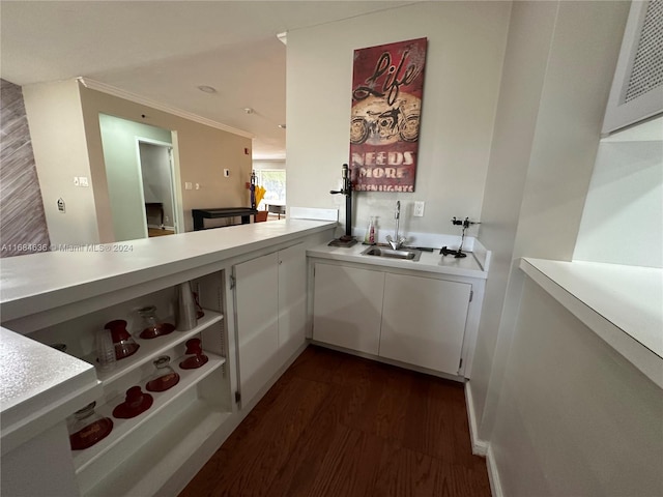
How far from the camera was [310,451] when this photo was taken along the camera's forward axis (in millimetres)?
1203

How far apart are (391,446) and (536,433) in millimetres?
688

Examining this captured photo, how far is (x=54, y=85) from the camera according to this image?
10.8ft

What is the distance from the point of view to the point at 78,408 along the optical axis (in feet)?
1.21

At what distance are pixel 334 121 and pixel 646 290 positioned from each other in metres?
1.99

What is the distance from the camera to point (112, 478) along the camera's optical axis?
0.94 metres

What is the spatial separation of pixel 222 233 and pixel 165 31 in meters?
2.07

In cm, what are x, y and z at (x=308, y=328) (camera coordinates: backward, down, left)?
(-196, 62, 18)

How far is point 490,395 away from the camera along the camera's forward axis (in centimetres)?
116

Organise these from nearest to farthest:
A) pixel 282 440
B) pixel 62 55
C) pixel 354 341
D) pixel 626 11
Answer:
1. pixel 626 11
2. pixel 282 440
3. pixel 354 341
4. pixel 62 55

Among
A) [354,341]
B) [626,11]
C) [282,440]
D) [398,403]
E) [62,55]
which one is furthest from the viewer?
[62,55]

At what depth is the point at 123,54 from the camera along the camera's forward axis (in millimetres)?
2576

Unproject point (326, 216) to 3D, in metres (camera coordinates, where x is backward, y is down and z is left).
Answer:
(-2.22, -0.28, 0.04)

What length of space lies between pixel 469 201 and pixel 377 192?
68 centimetres

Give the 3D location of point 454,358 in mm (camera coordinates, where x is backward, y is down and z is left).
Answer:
(-1586, 692, -770)

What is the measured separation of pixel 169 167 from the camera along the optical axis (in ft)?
16.4

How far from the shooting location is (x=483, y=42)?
165 cm

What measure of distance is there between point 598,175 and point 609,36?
424mm

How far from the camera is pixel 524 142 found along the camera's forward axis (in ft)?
3.30

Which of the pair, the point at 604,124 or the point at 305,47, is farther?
the point at 305,47

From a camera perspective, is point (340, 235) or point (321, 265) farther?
point (340, 235)

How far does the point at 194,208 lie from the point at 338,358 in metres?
4.27
